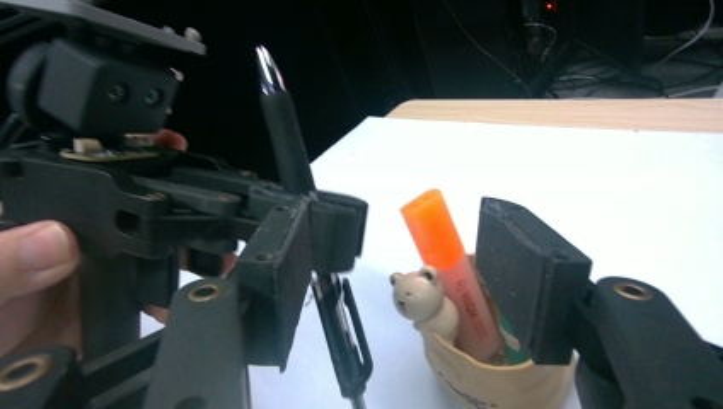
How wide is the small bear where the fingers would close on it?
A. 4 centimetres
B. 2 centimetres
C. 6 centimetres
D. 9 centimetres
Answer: B.
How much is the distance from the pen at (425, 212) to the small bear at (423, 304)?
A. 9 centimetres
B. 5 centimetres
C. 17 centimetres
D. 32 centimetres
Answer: B.
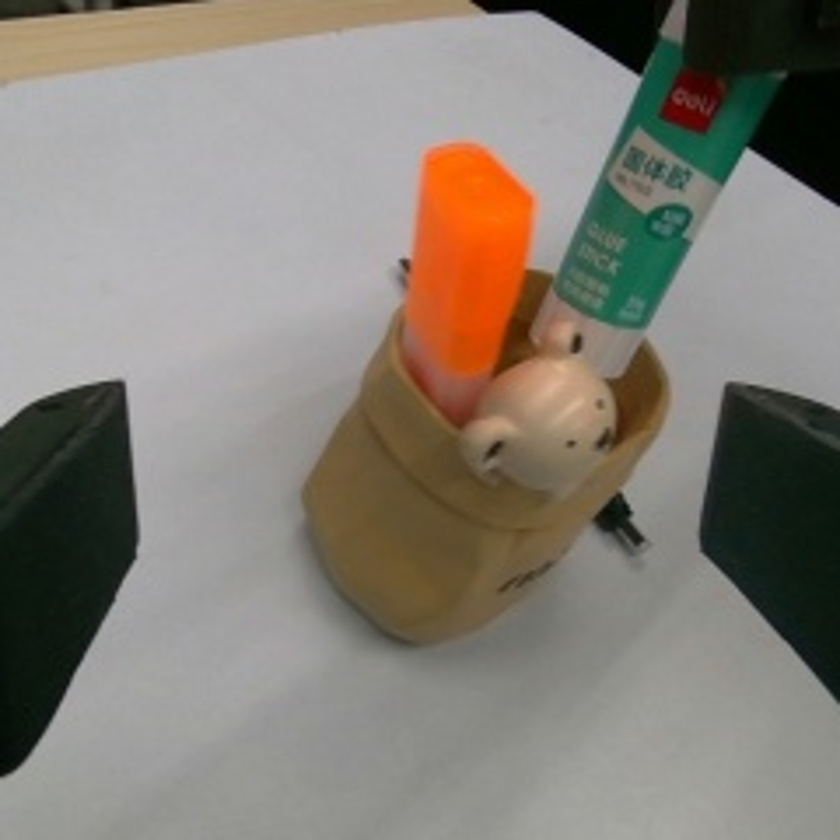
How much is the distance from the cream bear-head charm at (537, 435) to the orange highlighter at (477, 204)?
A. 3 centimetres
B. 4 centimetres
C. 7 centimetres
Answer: B.
